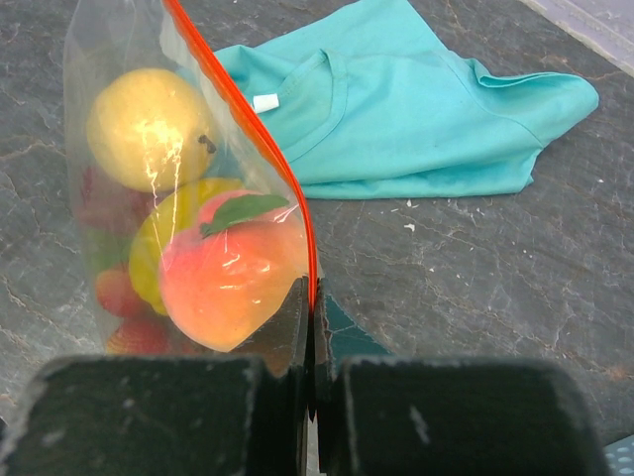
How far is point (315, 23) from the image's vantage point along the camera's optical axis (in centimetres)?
44.4

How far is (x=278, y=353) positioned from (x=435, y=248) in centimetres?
32.2

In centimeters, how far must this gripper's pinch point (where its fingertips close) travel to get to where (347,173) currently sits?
23.4

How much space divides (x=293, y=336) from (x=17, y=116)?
43.4 cm

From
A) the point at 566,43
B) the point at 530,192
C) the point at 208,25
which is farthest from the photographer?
the point at 566,43

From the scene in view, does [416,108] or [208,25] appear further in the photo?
[208,25]

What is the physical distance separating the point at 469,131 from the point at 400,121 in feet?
0.224

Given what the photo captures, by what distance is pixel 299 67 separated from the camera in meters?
0.385

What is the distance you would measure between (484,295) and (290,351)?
33.2 centimetres

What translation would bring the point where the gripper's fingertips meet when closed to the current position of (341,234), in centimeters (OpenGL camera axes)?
(2.5, 2.1, -22.2)

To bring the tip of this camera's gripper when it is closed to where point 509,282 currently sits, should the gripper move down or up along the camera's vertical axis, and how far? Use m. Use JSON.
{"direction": "down", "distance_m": 0.025}

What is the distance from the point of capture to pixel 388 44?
17.47 inches

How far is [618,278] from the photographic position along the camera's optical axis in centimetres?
38.6

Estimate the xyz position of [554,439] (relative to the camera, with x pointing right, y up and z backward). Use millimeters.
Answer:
(19, -16, -30)

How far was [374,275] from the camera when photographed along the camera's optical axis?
1.189 feet

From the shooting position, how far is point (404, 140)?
0.380 m

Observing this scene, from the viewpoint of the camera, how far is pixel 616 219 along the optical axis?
407 millimetres

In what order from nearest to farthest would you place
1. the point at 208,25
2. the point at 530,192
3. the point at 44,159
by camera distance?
1. the point at 44,159
2. the point at 530,192
3. the point at 208,25

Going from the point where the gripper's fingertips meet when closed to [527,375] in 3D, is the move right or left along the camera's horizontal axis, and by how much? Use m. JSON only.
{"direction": "right", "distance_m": 0.020}

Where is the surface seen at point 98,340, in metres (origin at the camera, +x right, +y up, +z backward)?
(-0.183, -0.085, -0.322)

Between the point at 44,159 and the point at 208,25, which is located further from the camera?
the point at 208,25

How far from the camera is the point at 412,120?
0.391 metres

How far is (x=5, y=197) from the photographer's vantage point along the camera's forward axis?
0.352m

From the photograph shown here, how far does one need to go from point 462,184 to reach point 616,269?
180 millimetres

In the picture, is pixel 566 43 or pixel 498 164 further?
pixel 566 43

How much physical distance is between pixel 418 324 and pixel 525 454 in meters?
0.337

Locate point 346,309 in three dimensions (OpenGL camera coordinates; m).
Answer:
(0.027, -0.064, -0.350)
